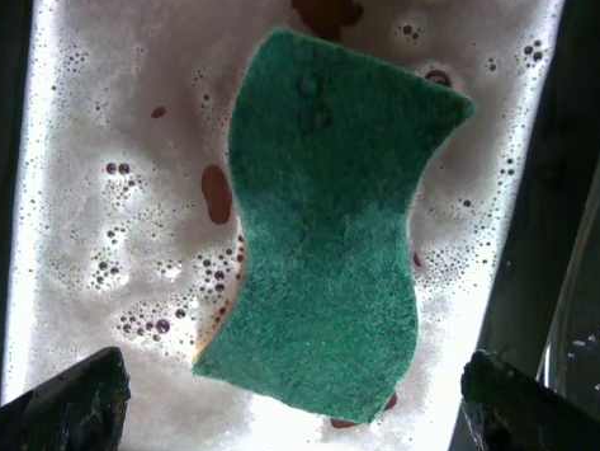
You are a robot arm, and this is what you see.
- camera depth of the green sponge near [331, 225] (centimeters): 12.9
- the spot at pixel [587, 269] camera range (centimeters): 16.0
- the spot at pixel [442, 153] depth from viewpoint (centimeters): 14.5
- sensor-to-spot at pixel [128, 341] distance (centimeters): 15.3
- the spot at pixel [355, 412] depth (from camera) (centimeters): 14.1
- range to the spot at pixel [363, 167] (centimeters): 12.6
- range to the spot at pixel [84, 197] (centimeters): 14.4
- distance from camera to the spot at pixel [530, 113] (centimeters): 14.3
